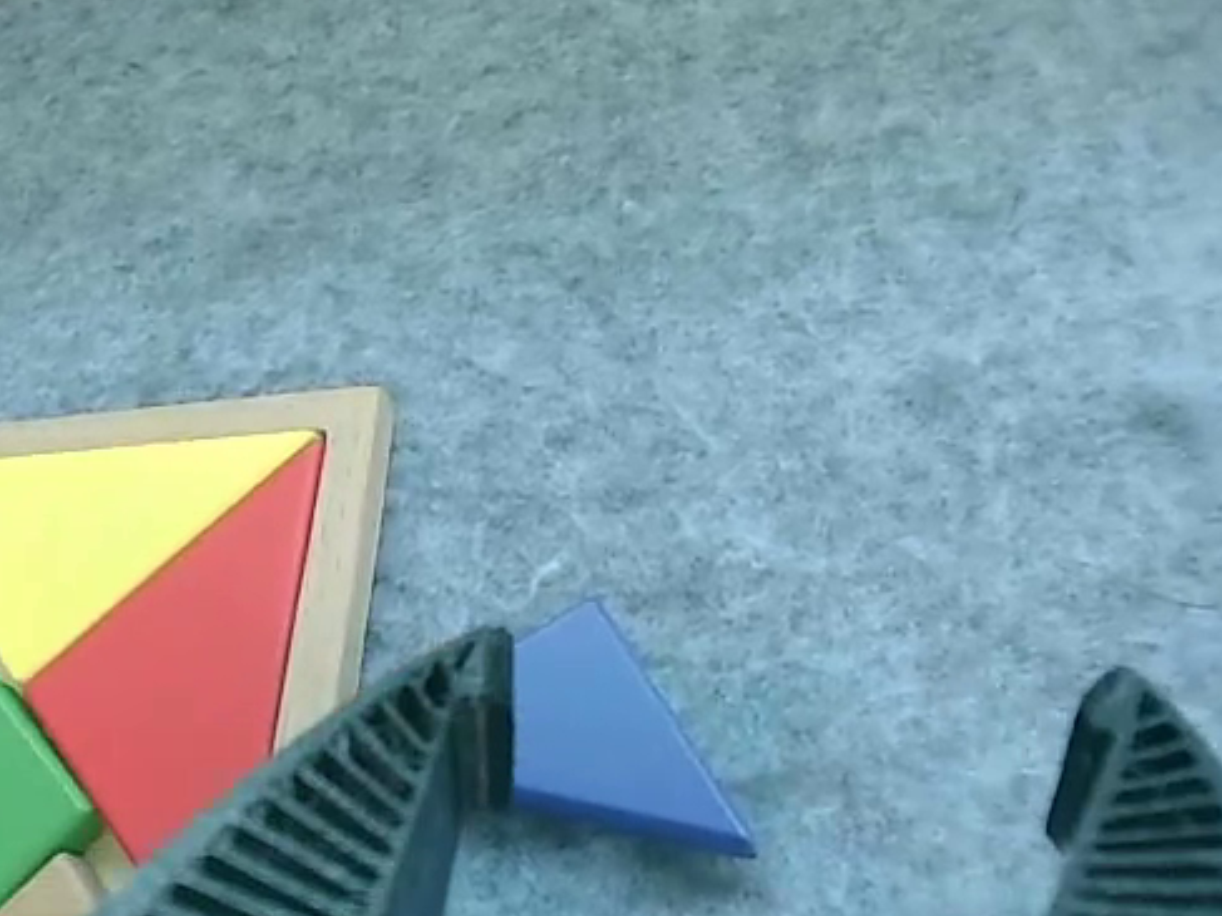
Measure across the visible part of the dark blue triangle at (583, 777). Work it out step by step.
Actual span: about 2.6 cm
Opposite edges: (530, 812), (676, 718)
Apparent span = sqrt((676 - 530)^2 + (812 - 718)^2) = 174 px
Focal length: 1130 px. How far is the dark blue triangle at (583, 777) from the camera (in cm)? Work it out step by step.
Distance from the camera = focal length * actual span / apparent span = 1130 * 2.6 / 174 = 16.9 cm
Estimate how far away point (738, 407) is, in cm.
21.1
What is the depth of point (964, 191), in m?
0.23
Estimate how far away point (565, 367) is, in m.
0.22
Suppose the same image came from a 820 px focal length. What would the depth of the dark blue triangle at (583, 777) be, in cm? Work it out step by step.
Distance from the camera = focal length * actual span / apparent span = 820 * 2.6 / 174 = 12.3 cm
